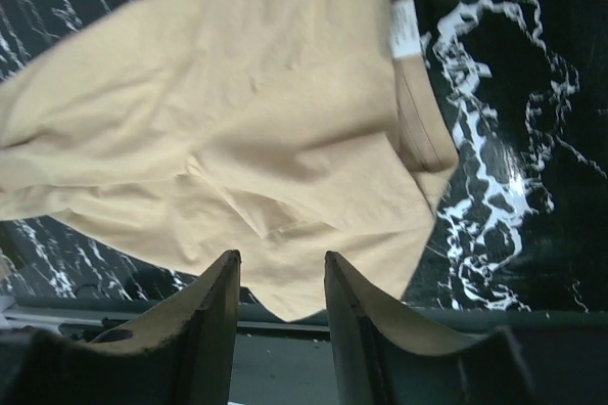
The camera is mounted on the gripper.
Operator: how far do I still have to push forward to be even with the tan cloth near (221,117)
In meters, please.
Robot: roughly 0.179 meters
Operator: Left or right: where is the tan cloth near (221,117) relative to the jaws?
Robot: left
